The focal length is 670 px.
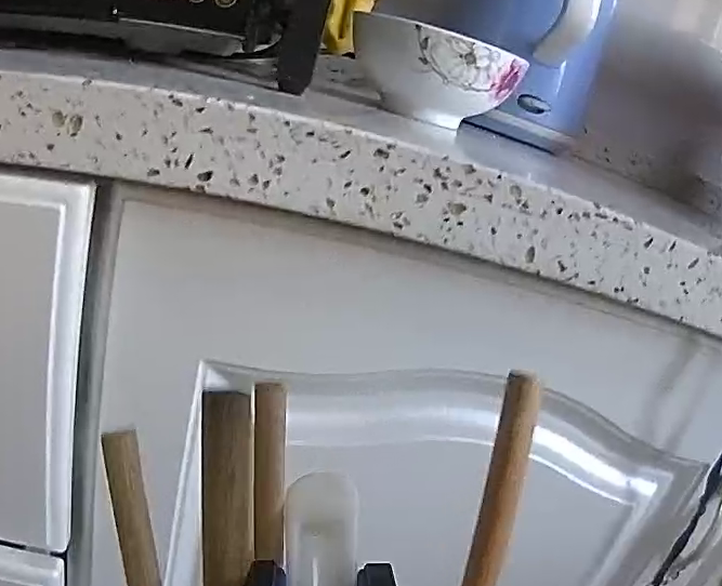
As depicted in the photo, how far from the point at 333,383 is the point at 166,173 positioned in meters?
0.137

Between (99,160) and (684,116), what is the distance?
0.744 meters

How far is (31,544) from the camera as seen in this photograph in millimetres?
331

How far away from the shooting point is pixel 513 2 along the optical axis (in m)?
0.552

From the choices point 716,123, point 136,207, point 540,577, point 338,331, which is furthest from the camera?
point 716,123

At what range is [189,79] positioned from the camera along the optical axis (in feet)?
1.078

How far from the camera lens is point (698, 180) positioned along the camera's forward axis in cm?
79.4

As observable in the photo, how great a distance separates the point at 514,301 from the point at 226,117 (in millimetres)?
160

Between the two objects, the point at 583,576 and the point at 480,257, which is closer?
the point at 480,257

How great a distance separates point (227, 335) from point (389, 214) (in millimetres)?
100

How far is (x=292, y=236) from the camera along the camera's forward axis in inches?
11.83

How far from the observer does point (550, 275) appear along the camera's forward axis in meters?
0.302

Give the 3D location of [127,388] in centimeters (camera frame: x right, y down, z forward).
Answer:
(-12.0, 4.7, 32.5)

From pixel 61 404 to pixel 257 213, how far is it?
0.447 feet

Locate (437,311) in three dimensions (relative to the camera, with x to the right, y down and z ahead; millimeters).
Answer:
(37, 9, 324)

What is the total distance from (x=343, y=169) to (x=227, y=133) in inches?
1.96

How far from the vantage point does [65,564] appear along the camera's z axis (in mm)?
345

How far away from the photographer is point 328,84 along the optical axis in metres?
0.505

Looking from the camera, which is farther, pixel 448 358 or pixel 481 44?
pixel 481 44

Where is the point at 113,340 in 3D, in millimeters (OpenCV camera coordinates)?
(-122, 21, 315)

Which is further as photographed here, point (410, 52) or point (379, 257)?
point (410, 52)

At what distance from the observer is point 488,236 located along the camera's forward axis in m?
0.293

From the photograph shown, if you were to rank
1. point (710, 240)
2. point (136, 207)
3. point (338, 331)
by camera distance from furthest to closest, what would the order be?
point (710, 240), point (338, 331), point (136, 207)
